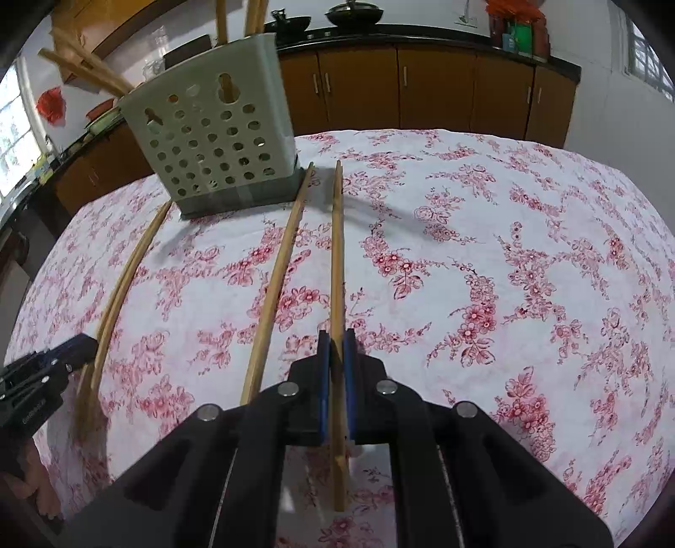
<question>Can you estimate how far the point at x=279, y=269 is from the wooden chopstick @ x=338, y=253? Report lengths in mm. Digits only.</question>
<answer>40</answer>
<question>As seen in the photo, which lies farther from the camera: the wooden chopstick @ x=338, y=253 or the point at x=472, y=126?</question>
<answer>point at x=472, y=126</answer>
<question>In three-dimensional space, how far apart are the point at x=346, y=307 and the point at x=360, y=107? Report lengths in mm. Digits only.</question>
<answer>1331</answer>
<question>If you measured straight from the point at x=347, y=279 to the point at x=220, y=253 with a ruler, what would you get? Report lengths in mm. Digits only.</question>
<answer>105</answer>
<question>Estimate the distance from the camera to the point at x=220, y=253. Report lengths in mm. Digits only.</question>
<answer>190</answer>
